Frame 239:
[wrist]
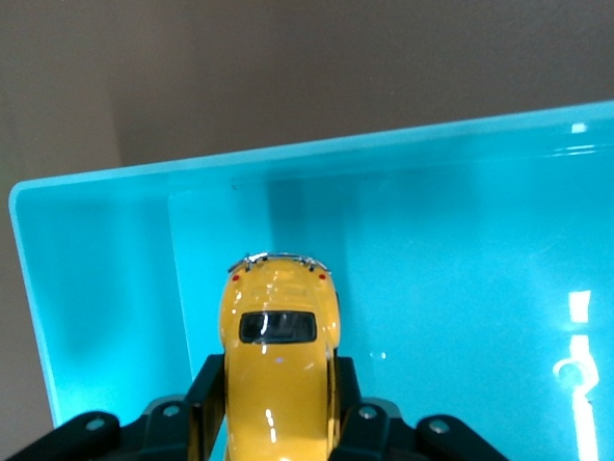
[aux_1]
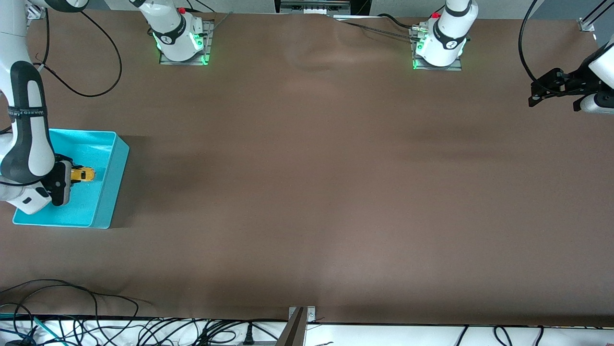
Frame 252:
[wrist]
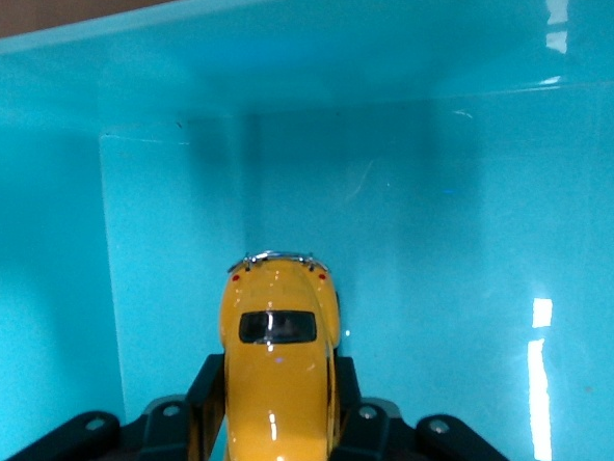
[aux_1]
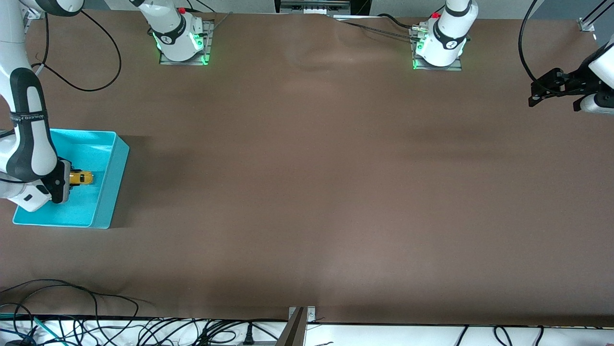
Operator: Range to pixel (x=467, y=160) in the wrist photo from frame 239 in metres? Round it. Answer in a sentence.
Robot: Measured from the camera, pixel (x=467, y=160) in the wrist photo from frame 239 is 0.21 m away.
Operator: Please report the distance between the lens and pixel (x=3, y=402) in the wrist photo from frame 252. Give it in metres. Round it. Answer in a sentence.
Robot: The camera sees pixel (x=3, y=402) in the wrist photo from frame 252 at a depth of 0.19 m.
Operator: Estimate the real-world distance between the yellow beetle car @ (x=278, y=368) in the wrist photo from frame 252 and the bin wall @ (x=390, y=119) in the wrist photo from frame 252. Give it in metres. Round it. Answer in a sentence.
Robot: The vector from the yellow beetle car @ (x=278, y=368) in the wrist photo from frame 252 to the bin wall @ (x=390, y=119) in the wrist photo from frame 252 has a length of 0.12 m.
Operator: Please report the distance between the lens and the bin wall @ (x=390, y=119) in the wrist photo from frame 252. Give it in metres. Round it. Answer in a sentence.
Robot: The distance between the lens and the bin wall @ (x=390, y=119) in the wrist photo from frame 252 is 0.18 m.
